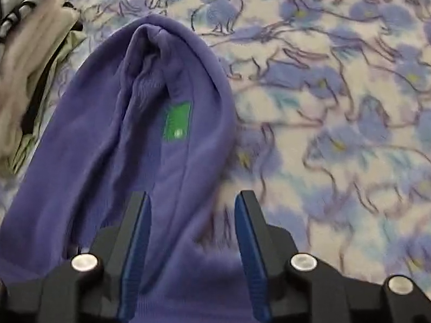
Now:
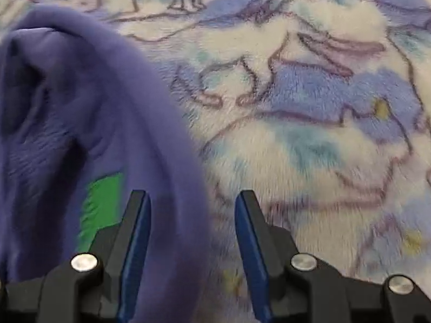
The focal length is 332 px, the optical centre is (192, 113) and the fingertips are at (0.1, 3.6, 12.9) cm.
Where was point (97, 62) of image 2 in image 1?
[184, 49]
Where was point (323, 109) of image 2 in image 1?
[292, 82]
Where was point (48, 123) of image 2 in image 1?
[153, 75]
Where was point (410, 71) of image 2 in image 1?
[341, 67]
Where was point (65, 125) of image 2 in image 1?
[162, 77]
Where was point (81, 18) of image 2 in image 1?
[178, 24]
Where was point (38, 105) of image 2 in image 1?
[149, 65]
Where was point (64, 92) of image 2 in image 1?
[166, 60]
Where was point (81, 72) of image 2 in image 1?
[175, 52]
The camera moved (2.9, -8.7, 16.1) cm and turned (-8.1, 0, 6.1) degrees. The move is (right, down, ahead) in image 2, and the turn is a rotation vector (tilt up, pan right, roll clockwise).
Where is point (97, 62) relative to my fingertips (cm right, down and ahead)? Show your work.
Same point in image 1: (184, 49)
Lens distortion: small
Corrected for the turn = (184, 49) rotated by (8.1, 0, -6.1) degrees = (174, 0)
Shift in x = 174 - 97 = 77 px
Pixels from centre = 174 - 192 = -18 px
Depth = (focal length * move right - pixels from centre * move ahead) / shift = (332 * 2.9 - (-18) * 16.1) / 77 = (962.8 - (-289.8)) / 77 = 1252.6 / 77 = 16.3 cm
Right of the camera ≈ -4.8 cm
Down from the camera ≈ -2.6 cm
From the fingertips = (right, down, depth) - fingertips = (-4.8, -2.6, 16.3) - (0.1, 3.6, 12.9) = (-4.9, -6.2, 3.4) cm
Between the fingers? no
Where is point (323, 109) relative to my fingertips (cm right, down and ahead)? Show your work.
Same point in image 1: (292, 82)
Lens distortion: small
Corrected for the turn = (292, 82) rotated by (8.1, 0, -6.1) degrees = (288, 23)
Shift in y = 23 - 109 = -86 px
Pixels from centre = 23 - 113 = -90 px
Depth = (focal length * move down - pixels from centre * move ahead) / shift = (332 * (-8.7) - (-90) * 16.1) / (-86) = (-2888.4 - (-1449)) / (-86) = -1439.4 / (-86) = 16.7 cm
Right of the camera ≈ 7.0 cm
Down from the camera ≈ -0.2 cm
From the fingertips = (right, down, depth) - fingertips = (7.0, -0.2, 16.7) - (0.1, 3.6, 12.9) = (6.9, -3.8, 3.8) cm
Between the fingers? no
